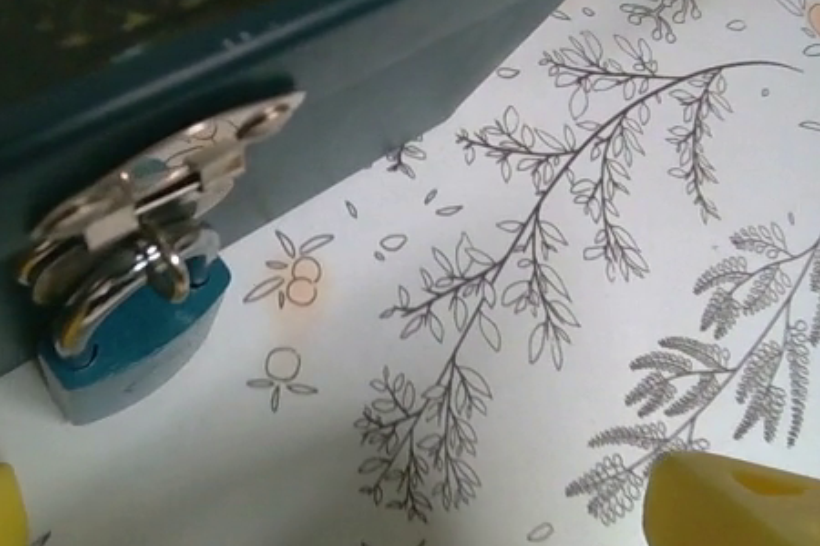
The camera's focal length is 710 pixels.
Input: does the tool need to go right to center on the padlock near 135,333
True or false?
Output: False.
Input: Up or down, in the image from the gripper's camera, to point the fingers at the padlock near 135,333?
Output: In the wrist camera frame, the gripper points at the padlock near 135,333 by going up.
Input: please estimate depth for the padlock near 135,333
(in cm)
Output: The camera is separated from the padlock near 135,333 by 8.4 cm.
